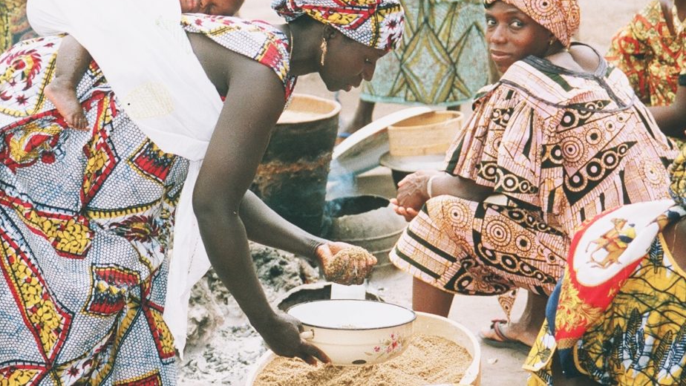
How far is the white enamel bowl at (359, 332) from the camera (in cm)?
247.5
